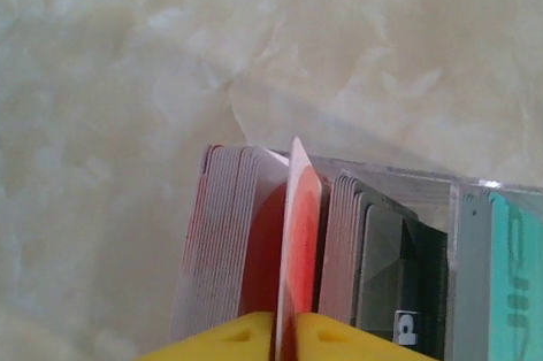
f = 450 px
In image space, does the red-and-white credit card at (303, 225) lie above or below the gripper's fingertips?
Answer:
The red-and-white credit card at (303, 225) appears above the gripper's fingertips in the picture.
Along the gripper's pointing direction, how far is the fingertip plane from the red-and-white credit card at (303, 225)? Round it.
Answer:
I'd say 2 centimetres.
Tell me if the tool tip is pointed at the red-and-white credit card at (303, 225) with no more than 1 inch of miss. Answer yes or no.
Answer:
yes
